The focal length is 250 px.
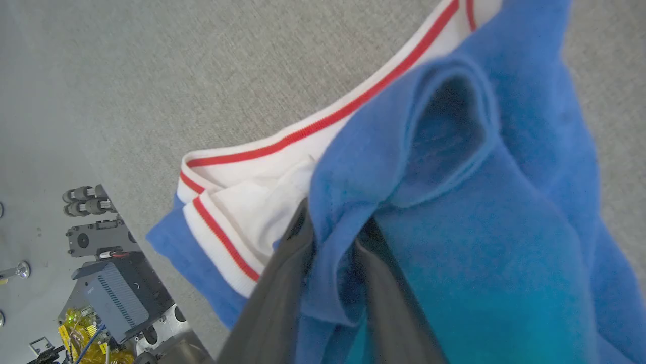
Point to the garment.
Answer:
(504, 253)

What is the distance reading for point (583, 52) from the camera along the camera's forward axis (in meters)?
0.096

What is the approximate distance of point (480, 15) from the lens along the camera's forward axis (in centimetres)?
10.0

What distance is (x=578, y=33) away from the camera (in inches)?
3.78
